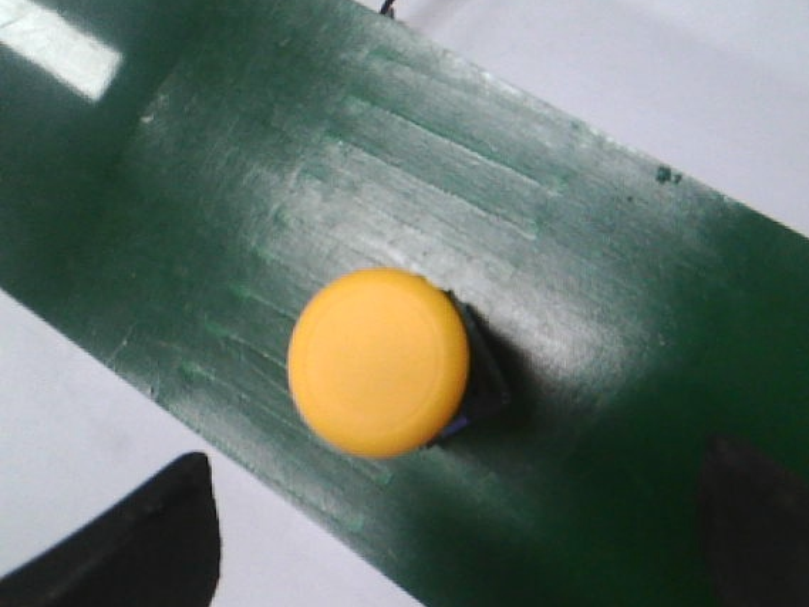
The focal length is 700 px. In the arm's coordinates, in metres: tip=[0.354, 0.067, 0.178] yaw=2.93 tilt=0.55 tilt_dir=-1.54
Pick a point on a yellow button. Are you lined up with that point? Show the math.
Yellow button: pixel (377, 351)
Going straight down, the gripper lands at: (512, 468)
Error right in the picture ≈ -0.019 m
Error up in the picture ≈ 0.027 m
Picture right, in the arm's axes = (cos(yaw), sin(yaw)) = (cos(2.93), sin(2.93)) = (-0.978, 0.210)
Picture up, in the arm's axes = (-sin(yaw), cos(yaw)) = (-0.210, -0.978)
Move = error right × picture right + error up × picture up = -0.019 × (-0.978, 0.210) + 0.027 × (-0.210, -0.978) = (0.013, -0.030) m
New position = tip + move = (0.354, 0.067) + (0.013, -0.030) = (0.367, 0.037) m
Length of the move = √(0.013² + (-0.030)²) = 0.033 m
Lined up (within 0.02 m)? 0.033 ≥ 0.02, so no
